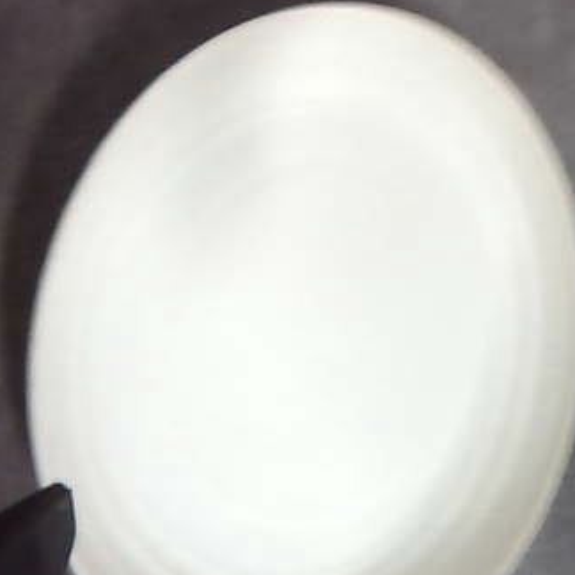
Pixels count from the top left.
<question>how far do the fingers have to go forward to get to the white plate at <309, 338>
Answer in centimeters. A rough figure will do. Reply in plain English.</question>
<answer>The fingertips would come level with the white plate at <309, 338> after a forward move of 13 centimeters.</answer>
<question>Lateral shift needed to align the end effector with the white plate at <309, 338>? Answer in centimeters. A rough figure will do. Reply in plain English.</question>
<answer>Seen from the wrist camera, the white plate at <309, 338> is offset from the fingertips by 2 centimeters left.</answer>
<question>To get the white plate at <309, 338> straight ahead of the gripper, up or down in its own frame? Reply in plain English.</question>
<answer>In the gripper frame, the vertical direction toward the white plate at <309, 338> is down.</answer>
